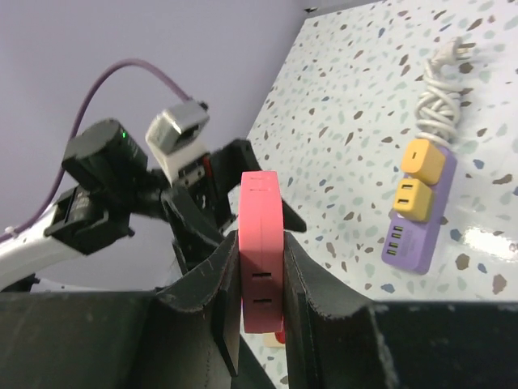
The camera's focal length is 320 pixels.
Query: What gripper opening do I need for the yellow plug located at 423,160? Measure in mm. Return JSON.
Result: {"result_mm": 48}
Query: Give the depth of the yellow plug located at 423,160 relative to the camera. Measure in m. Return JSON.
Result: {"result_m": 0.360}
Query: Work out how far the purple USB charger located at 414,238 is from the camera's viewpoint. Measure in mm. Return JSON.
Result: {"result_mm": 382}
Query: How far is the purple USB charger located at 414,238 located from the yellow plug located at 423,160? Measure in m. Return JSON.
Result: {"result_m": 0.095}
